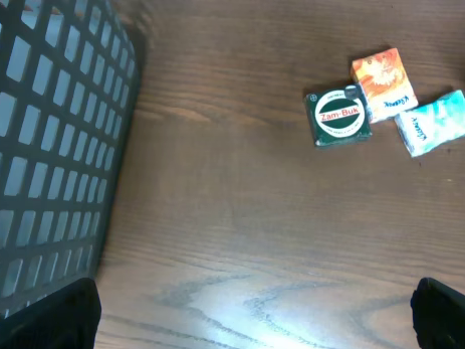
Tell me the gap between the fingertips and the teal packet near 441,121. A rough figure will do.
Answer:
346 mm
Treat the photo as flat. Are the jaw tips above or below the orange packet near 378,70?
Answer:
below
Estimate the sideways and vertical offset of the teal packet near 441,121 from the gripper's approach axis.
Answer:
right 206 mm and down 24 mm
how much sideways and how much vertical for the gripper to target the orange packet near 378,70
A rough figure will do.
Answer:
right 143 mm and up 22 mm
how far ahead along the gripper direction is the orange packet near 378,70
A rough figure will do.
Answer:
319 mm
